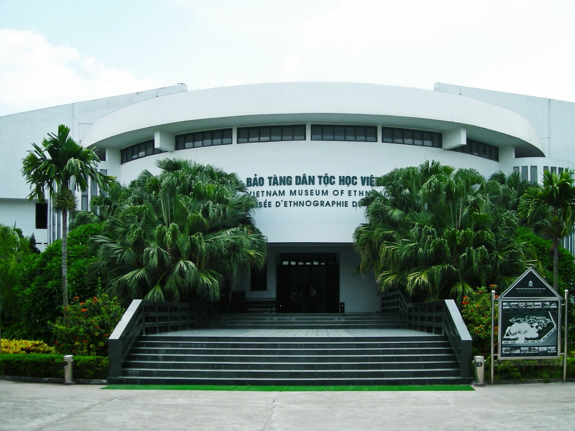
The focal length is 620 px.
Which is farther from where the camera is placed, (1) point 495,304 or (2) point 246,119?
(2) point 246,119

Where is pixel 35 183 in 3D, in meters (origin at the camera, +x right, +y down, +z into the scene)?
(-7.30, -0.93, 18.07)

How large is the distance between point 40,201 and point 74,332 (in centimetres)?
466

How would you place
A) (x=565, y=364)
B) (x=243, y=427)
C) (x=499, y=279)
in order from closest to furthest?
(x=243, y=427) → (x=565, y=364) → (x=499, y=279)

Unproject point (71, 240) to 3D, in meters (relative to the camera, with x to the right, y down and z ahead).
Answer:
(-7.77, 0.88, 22.39)

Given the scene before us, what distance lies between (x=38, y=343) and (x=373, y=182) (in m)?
13.8

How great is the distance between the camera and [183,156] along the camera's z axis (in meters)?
27.3

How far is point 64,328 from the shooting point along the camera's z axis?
15165 millimetres

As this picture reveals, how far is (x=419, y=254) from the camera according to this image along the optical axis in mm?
18270

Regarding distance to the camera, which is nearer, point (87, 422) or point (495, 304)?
point (87, 422)

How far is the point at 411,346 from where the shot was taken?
15.2 meters

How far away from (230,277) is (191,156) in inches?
308

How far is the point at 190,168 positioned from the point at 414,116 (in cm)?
936

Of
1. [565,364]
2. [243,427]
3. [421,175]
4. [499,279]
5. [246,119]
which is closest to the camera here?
[243,427]

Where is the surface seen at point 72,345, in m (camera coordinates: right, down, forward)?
(-5.19, 3.14, 15.06)

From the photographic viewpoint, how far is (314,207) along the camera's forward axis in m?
25.3

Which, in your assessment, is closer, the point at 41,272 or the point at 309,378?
the point at 309,378

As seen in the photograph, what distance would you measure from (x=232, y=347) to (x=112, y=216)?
7905 millimetres

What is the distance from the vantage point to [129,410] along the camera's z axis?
10.5m

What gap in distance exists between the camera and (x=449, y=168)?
21337 mm

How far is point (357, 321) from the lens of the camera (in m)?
21.0

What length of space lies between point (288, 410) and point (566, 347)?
6.51 metres

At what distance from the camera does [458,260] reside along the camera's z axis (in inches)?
708
